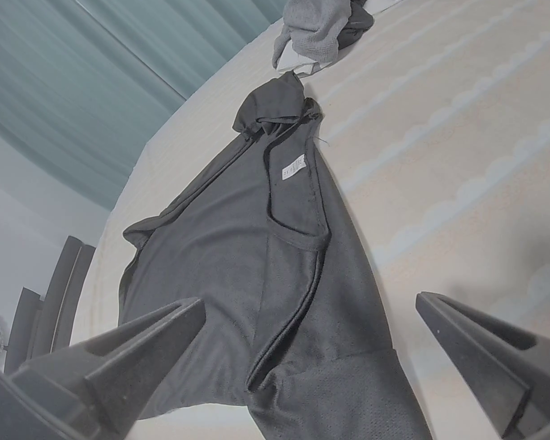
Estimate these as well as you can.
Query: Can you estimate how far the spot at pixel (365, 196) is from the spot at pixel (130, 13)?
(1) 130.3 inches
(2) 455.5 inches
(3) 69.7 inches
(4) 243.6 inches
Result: 3
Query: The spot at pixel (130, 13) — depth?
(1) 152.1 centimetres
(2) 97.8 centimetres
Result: 2
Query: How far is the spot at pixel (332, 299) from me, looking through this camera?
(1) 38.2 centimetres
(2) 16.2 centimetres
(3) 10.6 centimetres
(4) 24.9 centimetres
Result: 2
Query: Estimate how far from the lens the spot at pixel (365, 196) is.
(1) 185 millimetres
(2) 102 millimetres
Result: 1
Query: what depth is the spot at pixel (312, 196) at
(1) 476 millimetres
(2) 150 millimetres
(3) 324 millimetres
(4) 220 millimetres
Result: 4
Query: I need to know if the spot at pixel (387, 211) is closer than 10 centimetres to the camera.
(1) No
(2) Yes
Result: 1
